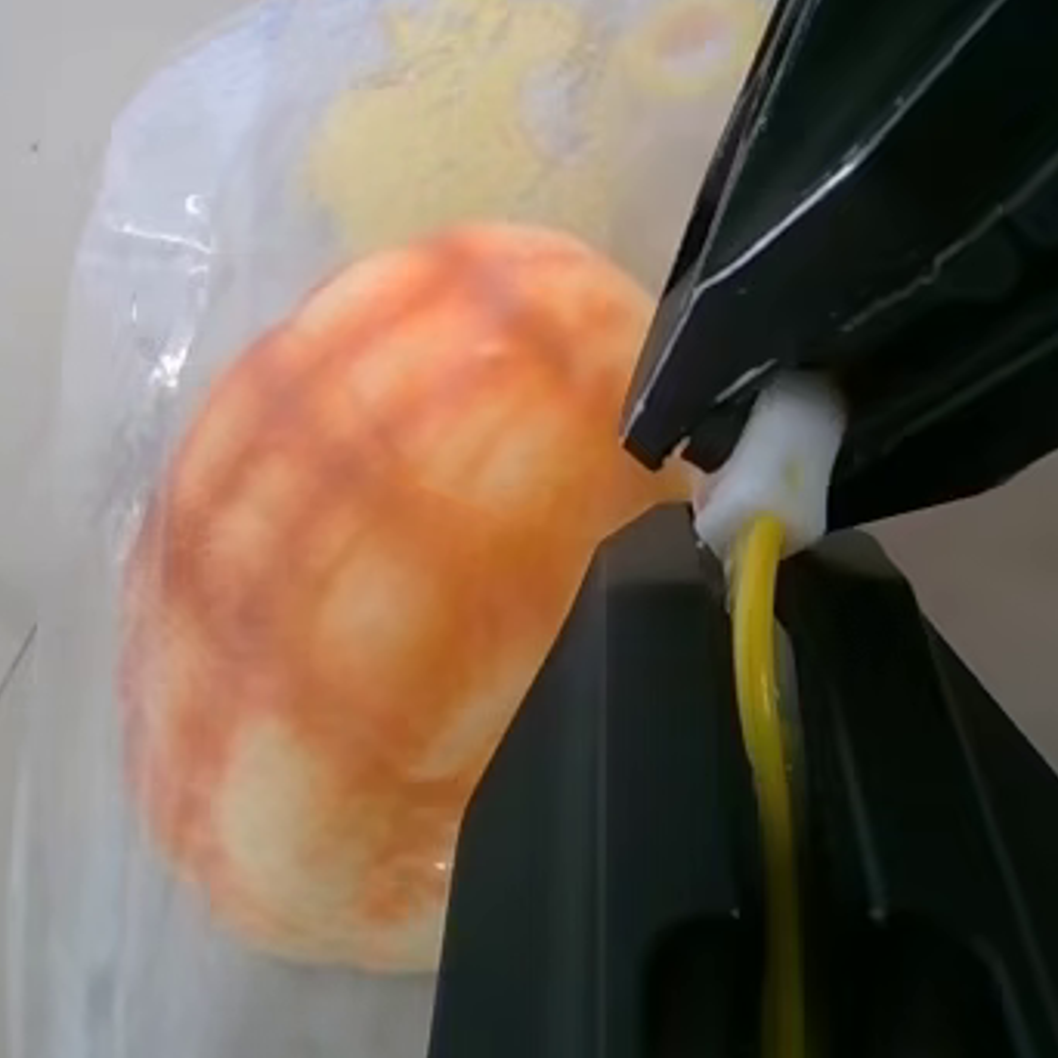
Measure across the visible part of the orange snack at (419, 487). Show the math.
Physical size: about 8.5 cm
Edge pixels: (209, 894), (552, 233)
Apparent size = sqrt((552 - 209)^2 + (894 - 233)^2) = 745 px
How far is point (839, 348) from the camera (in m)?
0.074
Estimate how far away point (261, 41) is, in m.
0.221
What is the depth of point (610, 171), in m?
0.168
